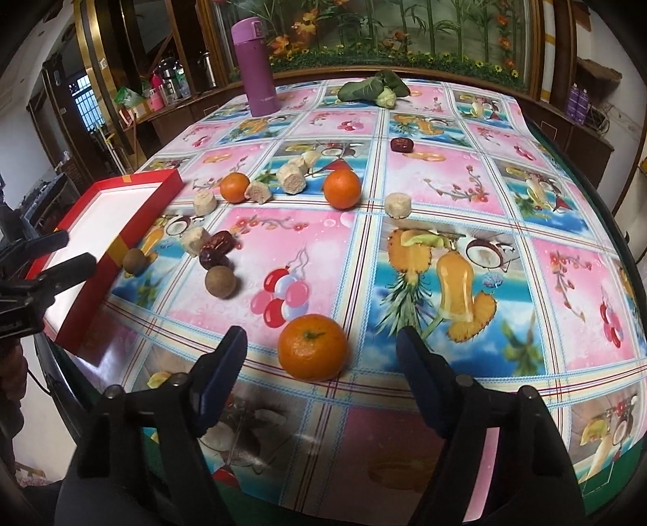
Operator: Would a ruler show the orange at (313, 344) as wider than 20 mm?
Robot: yep
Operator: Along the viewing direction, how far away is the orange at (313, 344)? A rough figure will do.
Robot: 4 in
